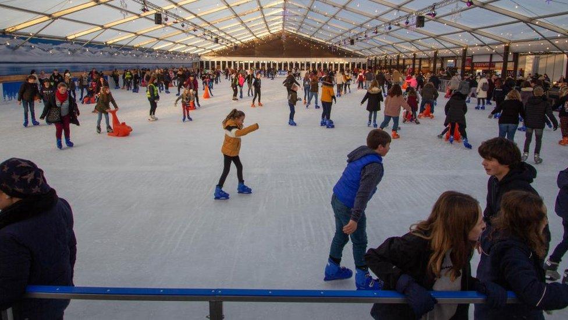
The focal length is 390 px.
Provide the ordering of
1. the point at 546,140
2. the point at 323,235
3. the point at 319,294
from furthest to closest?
the point at 546,140 > the point at 323,235 > the point at 319,294

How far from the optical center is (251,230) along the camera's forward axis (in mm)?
3418

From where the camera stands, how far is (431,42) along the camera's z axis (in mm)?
24438

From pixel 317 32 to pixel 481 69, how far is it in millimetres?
16407

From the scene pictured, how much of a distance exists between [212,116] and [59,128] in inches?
176

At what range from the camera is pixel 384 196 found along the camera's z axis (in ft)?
14.3

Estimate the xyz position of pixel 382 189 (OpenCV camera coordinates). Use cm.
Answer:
(115, 34, 460)

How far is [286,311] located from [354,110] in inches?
402

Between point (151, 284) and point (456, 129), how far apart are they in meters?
6.38

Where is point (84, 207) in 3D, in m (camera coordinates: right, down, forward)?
(-2.02, 0.48, 4.00)

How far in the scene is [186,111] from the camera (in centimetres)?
991

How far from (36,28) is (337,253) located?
688 inches

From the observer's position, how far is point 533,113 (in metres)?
5.65

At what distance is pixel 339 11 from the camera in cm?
2238

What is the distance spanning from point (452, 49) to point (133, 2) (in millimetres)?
17943

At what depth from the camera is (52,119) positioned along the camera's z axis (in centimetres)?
624

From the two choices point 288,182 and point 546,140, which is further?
point 546,140

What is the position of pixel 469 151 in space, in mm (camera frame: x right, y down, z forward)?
(3107, -146, 6582)

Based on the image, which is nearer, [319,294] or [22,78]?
[319,294]

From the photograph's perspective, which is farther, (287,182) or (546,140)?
(546,140)

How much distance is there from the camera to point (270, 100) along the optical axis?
49.2ft

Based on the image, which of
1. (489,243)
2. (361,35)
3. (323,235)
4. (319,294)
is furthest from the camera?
(361,35)

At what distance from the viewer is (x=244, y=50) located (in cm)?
4272
